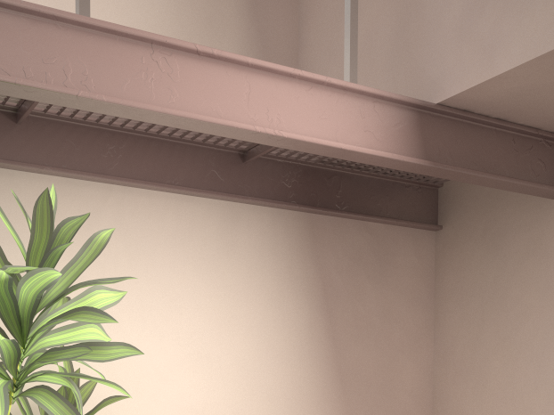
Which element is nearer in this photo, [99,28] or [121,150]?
[99,28]

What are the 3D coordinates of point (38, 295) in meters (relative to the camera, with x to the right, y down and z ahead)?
(-0.60, 0.21, 2.06)

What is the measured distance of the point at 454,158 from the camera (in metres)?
2.95

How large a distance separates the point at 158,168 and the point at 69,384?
105 cm

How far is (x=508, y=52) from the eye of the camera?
267cm

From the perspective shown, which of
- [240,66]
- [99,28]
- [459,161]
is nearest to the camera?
[99,28]

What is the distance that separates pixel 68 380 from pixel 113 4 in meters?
1.55

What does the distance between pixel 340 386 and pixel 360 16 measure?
1.41 metres

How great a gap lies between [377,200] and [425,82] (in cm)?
77

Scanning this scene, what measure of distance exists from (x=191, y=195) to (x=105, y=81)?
920mm

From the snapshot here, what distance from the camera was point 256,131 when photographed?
8.22ft

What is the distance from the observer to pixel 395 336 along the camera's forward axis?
3.59 metres

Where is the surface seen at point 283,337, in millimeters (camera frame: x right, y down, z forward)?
(30, 511, 3280)

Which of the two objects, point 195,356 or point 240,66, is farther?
point 195,356

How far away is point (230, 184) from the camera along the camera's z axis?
327 centimetres

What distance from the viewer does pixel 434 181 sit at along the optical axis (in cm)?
374

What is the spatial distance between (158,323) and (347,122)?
38.4 inches

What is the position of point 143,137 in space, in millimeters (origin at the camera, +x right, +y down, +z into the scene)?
(-483, -241, 3115)

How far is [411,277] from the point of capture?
3.69m

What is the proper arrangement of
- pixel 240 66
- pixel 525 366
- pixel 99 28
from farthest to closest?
pixel 525 366, pixel 240 66, pixel 99 28

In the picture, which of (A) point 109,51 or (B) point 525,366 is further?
(B) point 525,366

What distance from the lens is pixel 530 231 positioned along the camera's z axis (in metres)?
3.35

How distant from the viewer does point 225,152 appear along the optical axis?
129 inches
